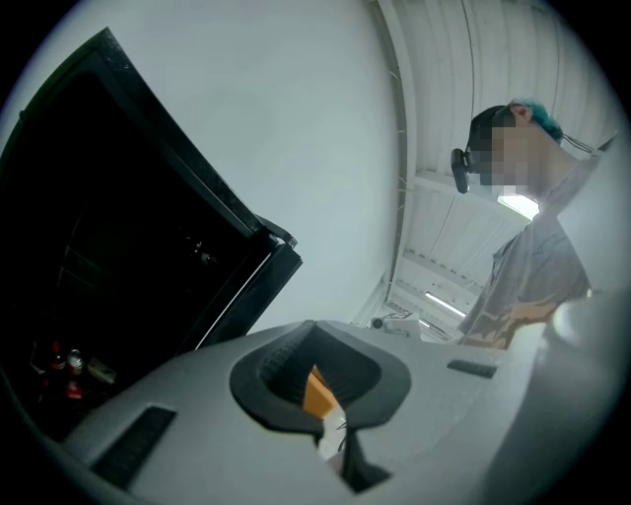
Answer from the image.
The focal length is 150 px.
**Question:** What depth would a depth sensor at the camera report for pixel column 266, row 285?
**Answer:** about 22.3 centimetres

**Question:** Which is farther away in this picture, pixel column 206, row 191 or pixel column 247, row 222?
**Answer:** pixel column 247, row 222

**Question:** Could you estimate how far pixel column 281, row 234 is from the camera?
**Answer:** about 22.7 centimetres

